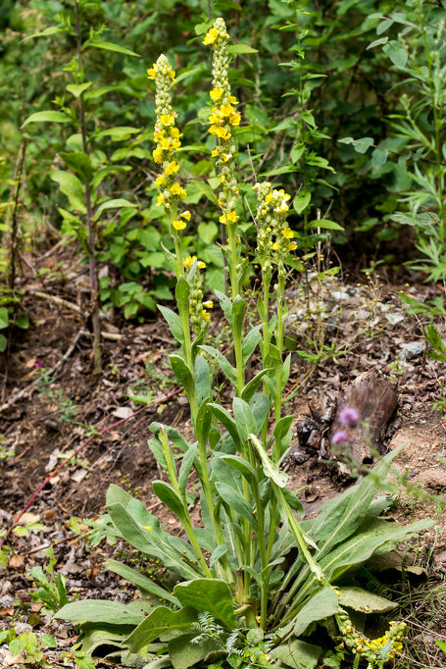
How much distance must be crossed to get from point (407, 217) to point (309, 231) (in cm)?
178

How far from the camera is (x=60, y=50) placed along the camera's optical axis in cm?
502

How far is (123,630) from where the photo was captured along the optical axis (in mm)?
2399

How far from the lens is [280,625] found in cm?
228

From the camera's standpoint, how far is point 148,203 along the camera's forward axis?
14.3 feet

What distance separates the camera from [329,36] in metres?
4.09

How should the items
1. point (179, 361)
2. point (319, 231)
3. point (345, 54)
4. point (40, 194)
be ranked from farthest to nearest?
point (40, 194)
point (345, 54)
point (319, 231)
point (179, 361)

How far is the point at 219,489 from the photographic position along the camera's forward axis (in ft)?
6.96

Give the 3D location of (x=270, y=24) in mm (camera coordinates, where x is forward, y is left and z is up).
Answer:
(4306, -280, 1851)

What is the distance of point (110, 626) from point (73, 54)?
13.0 ft

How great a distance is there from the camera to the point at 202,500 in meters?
2.62

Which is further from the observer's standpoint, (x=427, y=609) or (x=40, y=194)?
(x=40, y=194)

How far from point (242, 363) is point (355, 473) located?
0.61 m

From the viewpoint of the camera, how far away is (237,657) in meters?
2.14

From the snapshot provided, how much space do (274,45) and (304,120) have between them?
1321mm

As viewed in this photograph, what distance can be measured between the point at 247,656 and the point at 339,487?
2.89 ft

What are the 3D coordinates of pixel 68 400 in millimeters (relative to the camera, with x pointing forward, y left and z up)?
(3803, 822, -351)

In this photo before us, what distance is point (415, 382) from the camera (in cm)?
316

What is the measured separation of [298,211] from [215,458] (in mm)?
1303

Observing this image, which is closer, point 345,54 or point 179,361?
point 179,361

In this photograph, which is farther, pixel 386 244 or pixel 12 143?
pixel 12 143

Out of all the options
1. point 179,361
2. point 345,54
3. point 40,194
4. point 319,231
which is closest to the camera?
point 179,361

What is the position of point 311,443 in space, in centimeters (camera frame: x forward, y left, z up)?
(298, -36, -45)
